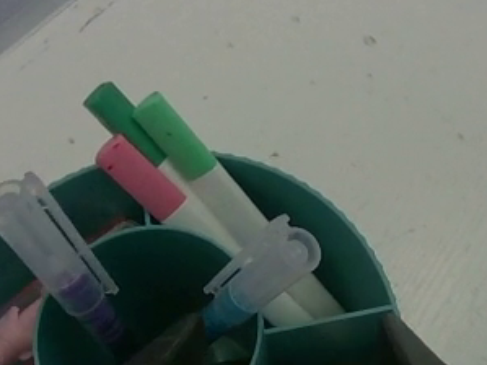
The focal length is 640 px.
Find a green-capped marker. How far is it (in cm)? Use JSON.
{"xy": [108, 105], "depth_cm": 20.5}
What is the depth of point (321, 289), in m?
0.219
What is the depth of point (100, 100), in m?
0.204
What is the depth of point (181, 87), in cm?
35.8
